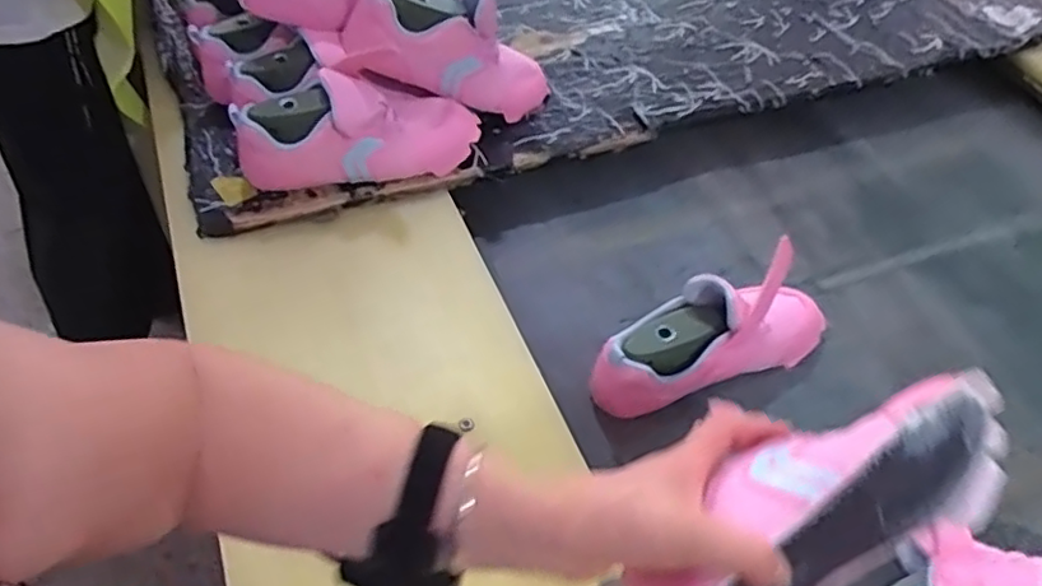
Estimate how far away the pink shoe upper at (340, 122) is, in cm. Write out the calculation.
Edges: (235, 141), (479, 119)
Actual size ≈ 23.6 cm
Size in pixels = √((479 - 235)² + (141 - 119)²) = 245 px
Focal length ≈ 740 px
Distance from the camera = focal length · actual size / size in pixels = 740 · 23.6 / 245 = 71.3 cm
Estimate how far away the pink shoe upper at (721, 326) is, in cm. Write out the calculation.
Edges: (590, 396), (809, 296)
Actual size ≈ 20.1 cm
Size in pixels = √((809 - 590)² + (396 - 296)²) = 241 px
Distance from the camera = focal length · actual size / size in pixels = 740 · 20.1 / 241 = 61.7 cm
